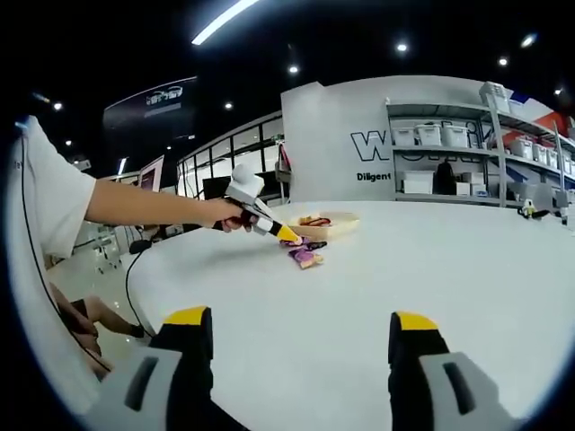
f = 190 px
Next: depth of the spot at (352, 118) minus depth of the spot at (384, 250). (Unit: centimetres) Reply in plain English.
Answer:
by 202.5 centimeters
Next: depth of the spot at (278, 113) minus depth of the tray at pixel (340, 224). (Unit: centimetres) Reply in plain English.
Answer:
by 293.8 centimeters
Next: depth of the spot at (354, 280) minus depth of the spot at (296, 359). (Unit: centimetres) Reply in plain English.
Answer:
by 12.1 centimeters
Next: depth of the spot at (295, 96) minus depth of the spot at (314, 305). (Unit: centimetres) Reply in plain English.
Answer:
by 237.3 centimeters
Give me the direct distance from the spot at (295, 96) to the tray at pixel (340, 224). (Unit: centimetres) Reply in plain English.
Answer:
roughly 302.8 centimeters
